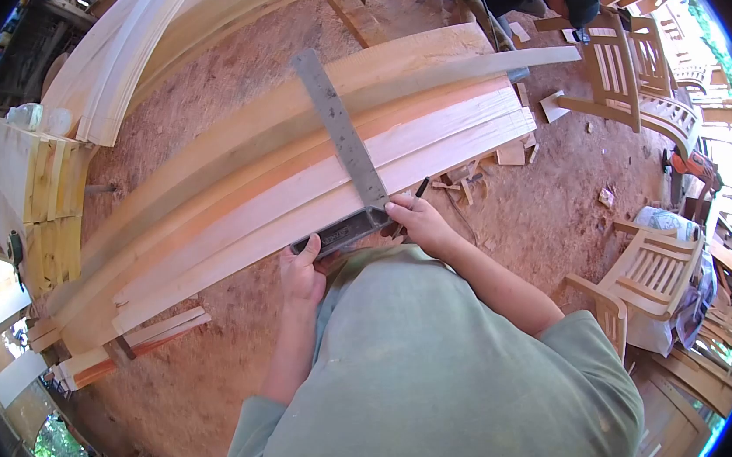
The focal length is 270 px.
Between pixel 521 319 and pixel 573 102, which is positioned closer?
pixel 521 319

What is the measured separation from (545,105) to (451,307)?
1600 millimetres

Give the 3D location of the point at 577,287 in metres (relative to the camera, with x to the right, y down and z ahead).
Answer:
(1.506, 0.403, 1.435)

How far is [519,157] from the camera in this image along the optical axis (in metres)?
1.292

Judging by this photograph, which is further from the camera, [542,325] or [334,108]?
[334,108]

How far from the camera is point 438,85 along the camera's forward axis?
0.475 metres

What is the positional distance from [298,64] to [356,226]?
0.309m

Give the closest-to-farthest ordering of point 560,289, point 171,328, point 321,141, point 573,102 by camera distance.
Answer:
point 321,141, point 171,328, point 573,102, point 560,289

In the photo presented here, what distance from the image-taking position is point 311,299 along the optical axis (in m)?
0.438

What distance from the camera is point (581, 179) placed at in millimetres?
1340

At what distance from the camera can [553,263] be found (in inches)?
56.61

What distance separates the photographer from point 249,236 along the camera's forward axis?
1.502 feet

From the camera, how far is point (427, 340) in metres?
0.258

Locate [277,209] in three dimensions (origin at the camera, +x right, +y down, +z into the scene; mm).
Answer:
(-154, -34, 452)

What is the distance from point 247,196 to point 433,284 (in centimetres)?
35.3

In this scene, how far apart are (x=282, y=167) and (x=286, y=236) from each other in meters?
0.130

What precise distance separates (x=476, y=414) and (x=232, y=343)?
158.2cm

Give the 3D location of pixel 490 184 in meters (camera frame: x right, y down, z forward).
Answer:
(0.678, -0.241, 1.341)

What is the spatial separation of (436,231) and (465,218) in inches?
42.47

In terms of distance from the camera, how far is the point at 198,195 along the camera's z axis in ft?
1.497

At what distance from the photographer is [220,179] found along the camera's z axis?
0.458 m

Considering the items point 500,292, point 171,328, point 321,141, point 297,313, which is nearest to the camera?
point 500,292
